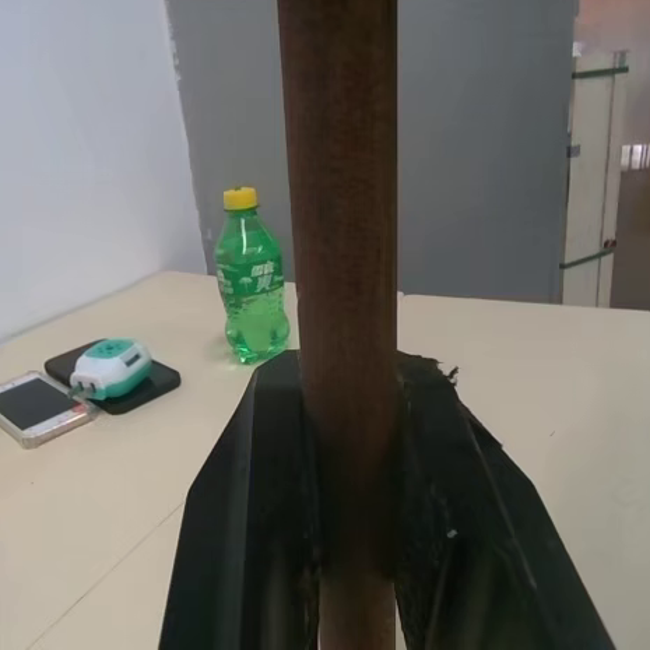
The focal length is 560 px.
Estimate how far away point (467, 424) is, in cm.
6.8
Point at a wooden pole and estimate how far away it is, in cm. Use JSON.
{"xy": [336, 21], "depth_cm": 5.8}
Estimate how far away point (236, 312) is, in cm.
51.1
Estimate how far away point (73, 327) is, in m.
0.69
